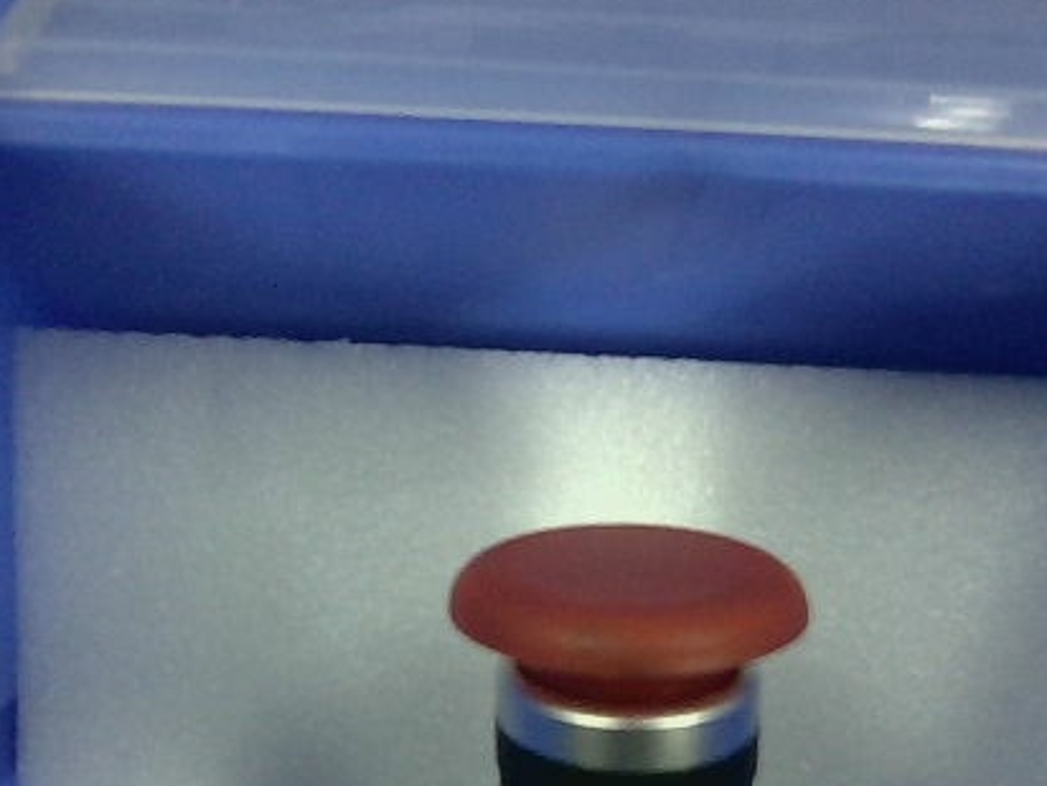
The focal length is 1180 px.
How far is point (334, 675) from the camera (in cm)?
17.2
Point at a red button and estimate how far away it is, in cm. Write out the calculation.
Location: (613, 614)
Opposite edges: (453, 616), (806, 616)
Apparent size = 806 − 453 = 353 px
True size ≈ 4.1 cm
Distance = focal length × true size ÷ apparent size = 1180 × 4.1 ÷ 353 = 13.7 cm
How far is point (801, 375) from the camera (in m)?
0.170
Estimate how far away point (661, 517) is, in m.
0.172
